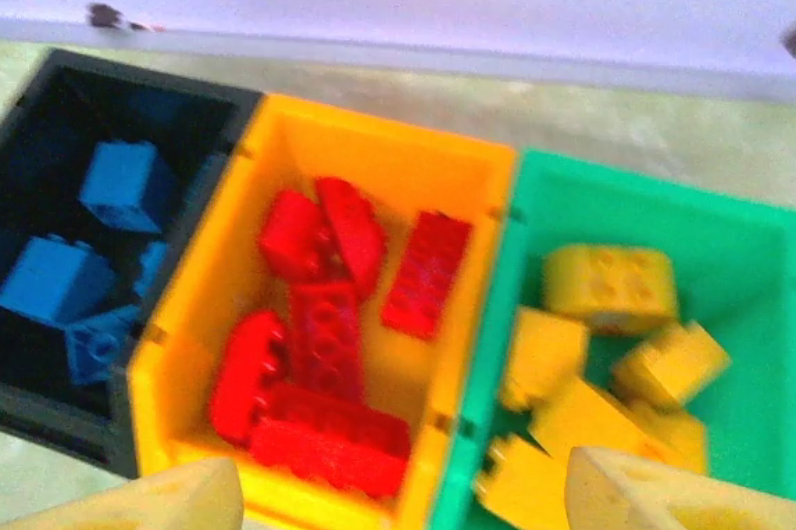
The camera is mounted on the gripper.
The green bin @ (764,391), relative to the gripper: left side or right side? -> Right.
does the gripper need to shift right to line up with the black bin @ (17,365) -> Nope.
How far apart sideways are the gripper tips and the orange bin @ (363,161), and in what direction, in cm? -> Left: 1.6 cm.
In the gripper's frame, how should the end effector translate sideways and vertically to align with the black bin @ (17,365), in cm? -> Left: 20.1 cm and down: 9.5 cm.
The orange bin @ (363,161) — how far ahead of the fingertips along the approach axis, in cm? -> 19.2 cm.
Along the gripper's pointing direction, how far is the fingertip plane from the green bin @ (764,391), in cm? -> 9.6 cm.
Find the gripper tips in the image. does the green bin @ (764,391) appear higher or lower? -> Higher.
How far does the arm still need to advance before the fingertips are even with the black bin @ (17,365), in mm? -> 166 mm.
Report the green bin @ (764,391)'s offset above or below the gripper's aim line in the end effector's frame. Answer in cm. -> Down: 5.7 cm.
